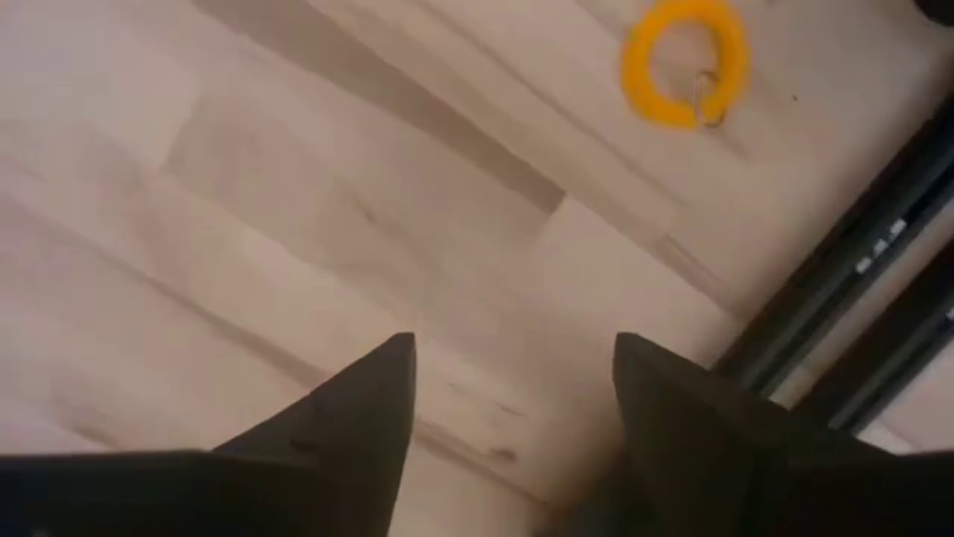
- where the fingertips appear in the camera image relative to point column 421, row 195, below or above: Below.
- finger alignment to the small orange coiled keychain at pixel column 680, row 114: Right: 82 mm, then up: 46 mm.
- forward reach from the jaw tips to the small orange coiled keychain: 130 mm.
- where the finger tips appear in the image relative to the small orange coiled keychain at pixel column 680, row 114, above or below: Below.
